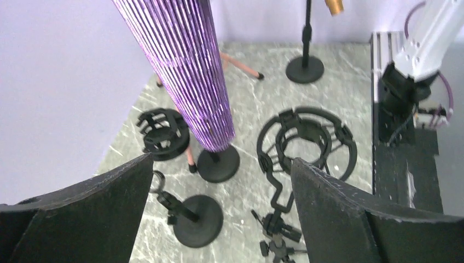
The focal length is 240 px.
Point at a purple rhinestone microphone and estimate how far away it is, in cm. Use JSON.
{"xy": [171, 24], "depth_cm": 10.0}
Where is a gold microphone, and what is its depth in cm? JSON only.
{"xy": [335, 10], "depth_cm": 48.0}
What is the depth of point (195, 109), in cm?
15.6
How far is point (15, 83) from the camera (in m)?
0.479
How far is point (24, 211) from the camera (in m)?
0.058
